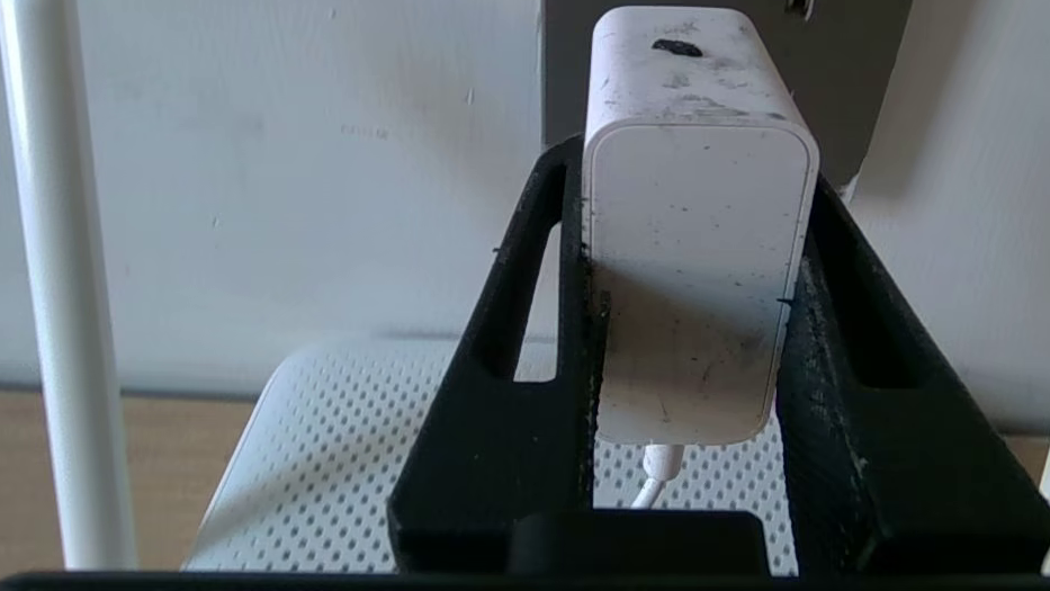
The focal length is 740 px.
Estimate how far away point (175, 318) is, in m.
0.25
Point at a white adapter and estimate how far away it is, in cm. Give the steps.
Pixel: (703, 159)
Edges: (583, 223), (806, 229)
Apparent span = sqrt((806 - 583)^2 + (229 - 223)^2) = 223 px
True span: about 3.0 cm
Distance from the camera = focal length * true span / apparent span = 740 * 3.0 / 223 = 10.0 cm
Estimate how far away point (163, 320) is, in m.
0.25
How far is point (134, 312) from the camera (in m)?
0.25
